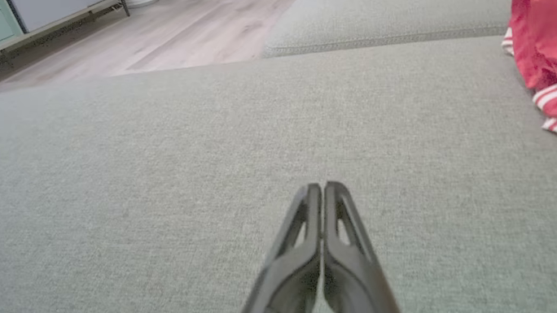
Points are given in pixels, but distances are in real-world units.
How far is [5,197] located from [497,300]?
1.097 ft

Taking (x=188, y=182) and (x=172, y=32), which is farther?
(x=172, y=32)

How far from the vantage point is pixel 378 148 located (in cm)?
25.6

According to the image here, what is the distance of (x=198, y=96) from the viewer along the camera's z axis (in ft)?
1.293

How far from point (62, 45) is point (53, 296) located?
2.776m

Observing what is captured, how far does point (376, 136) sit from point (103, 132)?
24.2cm

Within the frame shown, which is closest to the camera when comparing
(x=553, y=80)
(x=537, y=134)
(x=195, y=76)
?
(x=537, y=134)

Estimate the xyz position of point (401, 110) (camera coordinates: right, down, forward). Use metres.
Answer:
(0.091, -0.034, 0.291)

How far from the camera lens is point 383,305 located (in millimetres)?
65

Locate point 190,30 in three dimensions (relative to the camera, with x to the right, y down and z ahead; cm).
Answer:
(-49.5, -71.5, 233.9)

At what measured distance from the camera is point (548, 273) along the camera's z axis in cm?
16.4

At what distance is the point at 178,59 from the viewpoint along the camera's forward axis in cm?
188.1

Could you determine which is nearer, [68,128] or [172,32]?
[68,128]

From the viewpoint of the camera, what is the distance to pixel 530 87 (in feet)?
0.894

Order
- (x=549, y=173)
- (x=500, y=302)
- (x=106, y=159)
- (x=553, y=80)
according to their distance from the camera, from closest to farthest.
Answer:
(x=500, y=302)
(x=549, y=173)
(x=553, y=80)
(x=106, y=159)

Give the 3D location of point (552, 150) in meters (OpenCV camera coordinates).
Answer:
(0.162, -0.004, 0.222)

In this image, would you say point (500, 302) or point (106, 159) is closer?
point (500, 302)

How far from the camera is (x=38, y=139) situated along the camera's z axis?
1.284ft

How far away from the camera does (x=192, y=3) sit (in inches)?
120.56

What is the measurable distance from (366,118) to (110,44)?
2.439 metres

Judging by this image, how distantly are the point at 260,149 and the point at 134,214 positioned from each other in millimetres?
90

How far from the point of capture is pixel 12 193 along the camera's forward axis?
0.318 metres

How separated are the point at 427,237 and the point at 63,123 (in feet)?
1.196
